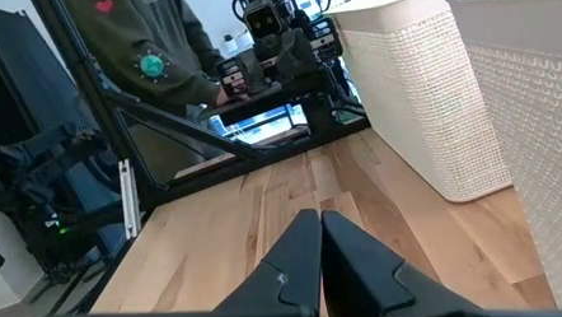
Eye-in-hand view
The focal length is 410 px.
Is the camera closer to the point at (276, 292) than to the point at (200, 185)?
Yes

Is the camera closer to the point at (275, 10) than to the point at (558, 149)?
No

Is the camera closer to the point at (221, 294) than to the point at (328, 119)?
Yes

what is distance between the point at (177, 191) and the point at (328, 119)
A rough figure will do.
About 0.32 m

